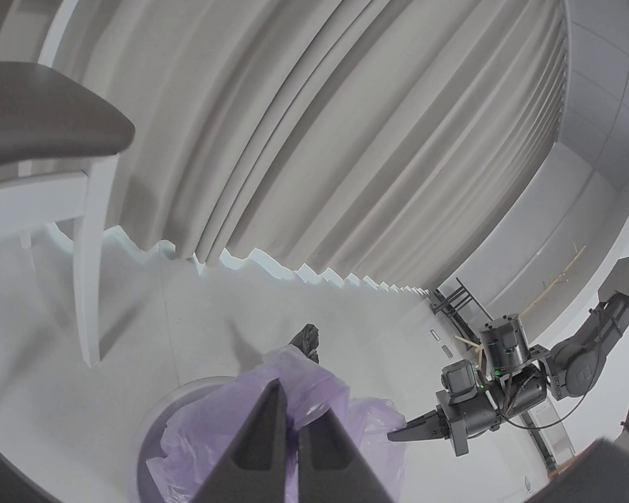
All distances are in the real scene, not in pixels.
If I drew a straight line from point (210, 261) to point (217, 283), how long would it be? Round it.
8 cm
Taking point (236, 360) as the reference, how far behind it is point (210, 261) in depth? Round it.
15 cm
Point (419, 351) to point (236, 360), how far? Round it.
118 cm
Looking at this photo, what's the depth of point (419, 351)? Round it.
127 cm
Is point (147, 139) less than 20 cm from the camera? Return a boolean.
false
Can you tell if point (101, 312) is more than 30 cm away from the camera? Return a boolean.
true
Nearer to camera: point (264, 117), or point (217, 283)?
point (264, 117)
